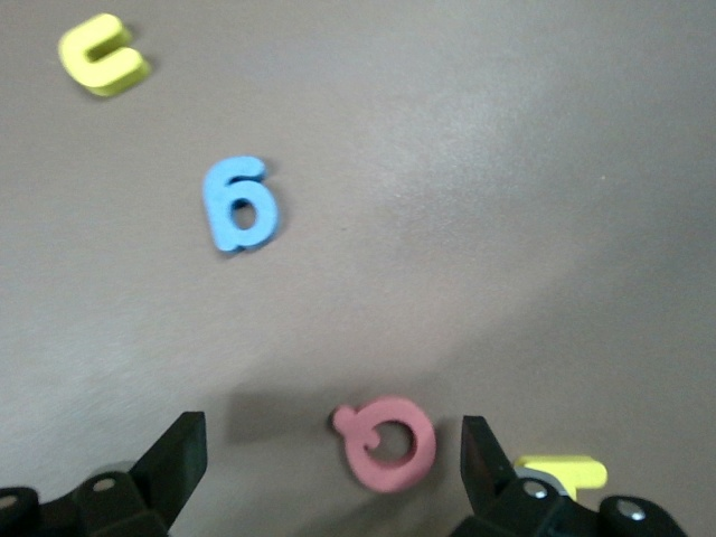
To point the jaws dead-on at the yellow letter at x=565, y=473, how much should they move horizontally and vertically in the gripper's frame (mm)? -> 83 right; 8 down
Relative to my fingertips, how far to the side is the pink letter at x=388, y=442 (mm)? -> 20 right
